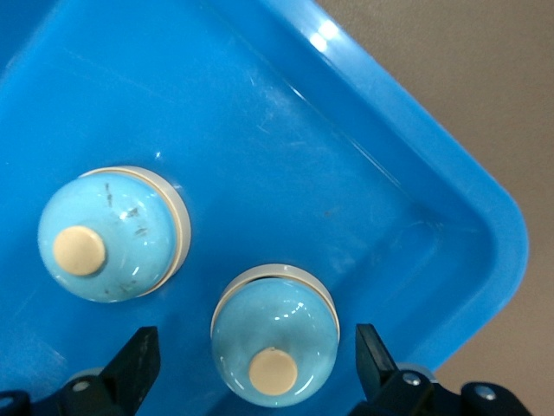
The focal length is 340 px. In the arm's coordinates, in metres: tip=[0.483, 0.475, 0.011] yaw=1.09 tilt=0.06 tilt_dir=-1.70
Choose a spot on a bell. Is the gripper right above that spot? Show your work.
Bell: at (275, 346)
Spot straight below the gripper: (256, 331)
Error right in the picture: about 0.010 m
Error up in the picture: about 0.004 m
Picture right, in the arm's axes = (cos(yaw), sin(yaw)) = (cos(1.09), sin(1.09)) = (0.462, 0.887)
Picture up, in the arm's axes = (-sin(yaw), cos(yaw)) = (-0.887, 0.462)
Move = error right * picture right + error up * picture up = 0.010 * (0.462, 0.887) + 0.004 * (-0.887, 0.462) = (0.001, 0.011) m
Target = tip + move = (0.483, 0.475) + (0.001, 0.011) = (0.484, 0.486) m
Length of the move = sqrt(0.001^2 + 0.011^2) = 0.011 m
Lined up (within 0.02 m)? 0.011 < 0.02, so yes
